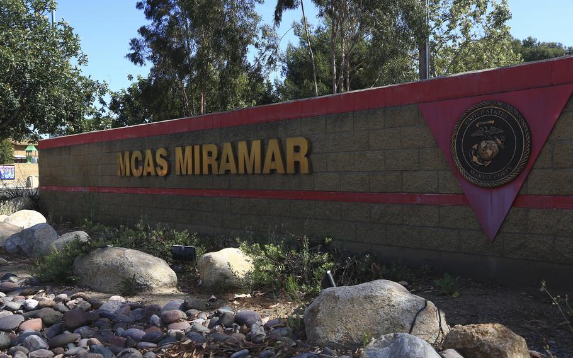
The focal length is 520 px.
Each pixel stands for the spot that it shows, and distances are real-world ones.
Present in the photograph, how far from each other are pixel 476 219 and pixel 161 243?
517 cm

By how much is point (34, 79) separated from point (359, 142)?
13693 mm

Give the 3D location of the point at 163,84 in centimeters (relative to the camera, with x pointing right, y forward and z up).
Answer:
(-728, 3105, 561)

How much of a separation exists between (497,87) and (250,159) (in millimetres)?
4603

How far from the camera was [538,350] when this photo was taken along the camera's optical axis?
421cm

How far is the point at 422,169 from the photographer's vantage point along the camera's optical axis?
6895 millimetres

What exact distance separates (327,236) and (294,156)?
1.80m

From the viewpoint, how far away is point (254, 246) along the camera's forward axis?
7.04 meters

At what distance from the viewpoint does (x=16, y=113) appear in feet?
58.9

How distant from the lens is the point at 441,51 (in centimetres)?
3064

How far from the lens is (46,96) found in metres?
17.8

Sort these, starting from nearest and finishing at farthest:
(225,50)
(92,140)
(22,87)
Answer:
(92,140) → (22,87) → (225,50)

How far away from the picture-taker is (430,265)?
22.4ft

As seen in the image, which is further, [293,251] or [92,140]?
[92,140]

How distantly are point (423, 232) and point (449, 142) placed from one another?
1.24 meters

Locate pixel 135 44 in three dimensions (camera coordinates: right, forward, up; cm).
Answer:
(-949, 3288, 842)

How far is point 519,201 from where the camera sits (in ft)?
19.6

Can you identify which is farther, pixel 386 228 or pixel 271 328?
pixel 386 228

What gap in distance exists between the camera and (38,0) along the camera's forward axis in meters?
18.9

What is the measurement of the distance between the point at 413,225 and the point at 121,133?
8164 millimetres

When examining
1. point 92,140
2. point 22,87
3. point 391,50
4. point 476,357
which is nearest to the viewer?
point 476,357

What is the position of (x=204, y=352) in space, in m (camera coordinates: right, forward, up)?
(-0.66, 4.22, -1.39)

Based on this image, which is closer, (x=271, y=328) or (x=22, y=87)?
(x=271, y=328)
